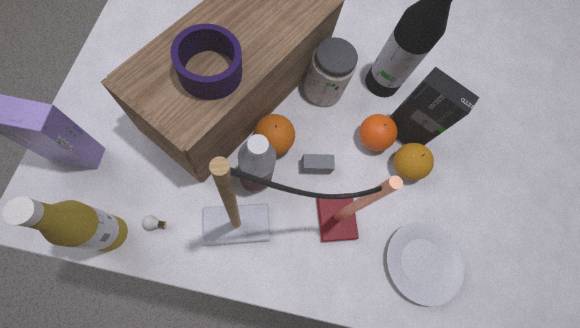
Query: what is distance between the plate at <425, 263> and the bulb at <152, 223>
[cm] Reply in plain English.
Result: The bulb at <152, 223> lies at a distance from the plate at <425, 263> of about 49.6 centimeters.
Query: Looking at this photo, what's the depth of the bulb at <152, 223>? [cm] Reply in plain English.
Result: The camera's distance to the bulb at <152, 223> comes out to 54.8 centimeters.
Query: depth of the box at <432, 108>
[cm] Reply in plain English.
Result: The box at <432, 108> lies at roughly 54.7 centimeters from the camera.
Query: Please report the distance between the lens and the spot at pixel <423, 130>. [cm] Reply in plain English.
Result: Relative to the camera, the spot at pixel <423, 130> sits at a depth of 60.4 centimeters.
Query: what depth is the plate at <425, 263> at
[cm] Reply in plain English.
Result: From the lens, the plate at <425, 263> is about 60.0 centimeters away.
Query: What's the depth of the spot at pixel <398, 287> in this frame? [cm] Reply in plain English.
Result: The spot at pixel <398, 287> is at a depth of 56.8 centimeters.
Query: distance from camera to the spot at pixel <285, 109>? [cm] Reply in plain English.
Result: The camera is separated from the spot at pixel <285, 109> by 66.9 centimeters.
